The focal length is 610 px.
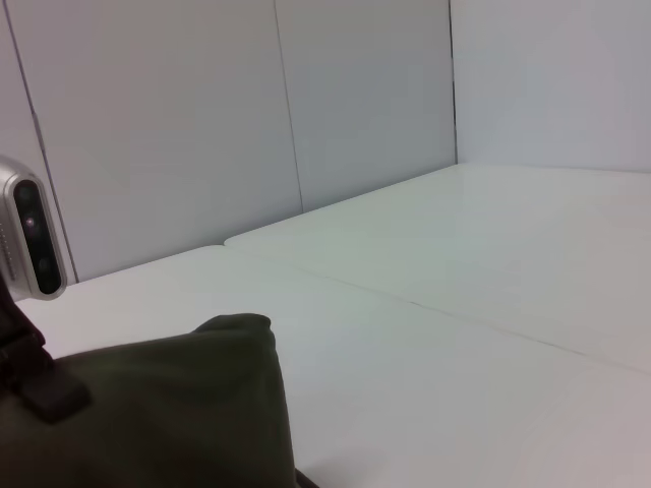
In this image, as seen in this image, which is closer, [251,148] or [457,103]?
[251,148]

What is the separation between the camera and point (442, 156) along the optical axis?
4.199 ft

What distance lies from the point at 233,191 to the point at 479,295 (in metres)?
0.491

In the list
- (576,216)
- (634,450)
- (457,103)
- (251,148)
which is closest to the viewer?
(634,450)

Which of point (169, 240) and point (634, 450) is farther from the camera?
point (169, 240)

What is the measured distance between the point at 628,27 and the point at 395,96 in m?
0.399

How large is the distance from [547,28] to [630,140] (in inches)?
9.24

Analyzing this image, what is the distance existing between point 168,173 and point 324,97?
31.4 cm

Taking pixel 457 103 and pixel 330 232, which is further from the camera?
pixel 457 103

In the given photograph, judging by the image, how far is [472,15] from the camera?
3.816 feet

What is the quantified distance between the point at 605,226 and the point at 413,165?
0.500 metres

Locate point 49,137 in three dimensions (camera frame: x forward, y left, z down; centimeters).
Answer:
(80.4, 36.4, -14.0)

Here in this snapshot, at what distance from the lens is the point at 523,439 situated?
39.9 centimetres

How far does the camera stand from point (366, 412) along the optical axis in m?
0.453

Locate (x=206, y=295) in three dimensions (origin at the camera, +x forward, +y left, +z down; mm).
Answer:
(743, 150, 60)

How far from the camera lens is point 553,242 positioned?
0.758 metres

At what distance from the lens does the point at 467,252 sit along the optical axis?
2.520 ft

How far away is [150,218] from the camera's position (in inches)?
35.80

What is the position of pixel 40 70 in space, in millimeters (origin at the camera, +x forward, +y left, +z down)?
(782, 365, -220)

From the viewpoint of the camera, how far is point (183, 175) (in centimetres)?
93.0

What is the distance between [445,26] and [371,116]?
244 mm

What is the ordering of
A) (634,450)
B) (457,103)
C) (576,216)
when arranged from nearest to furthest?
(634,450)
(576,216)
(457,103)

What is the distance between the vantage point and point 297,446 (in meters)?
0.424
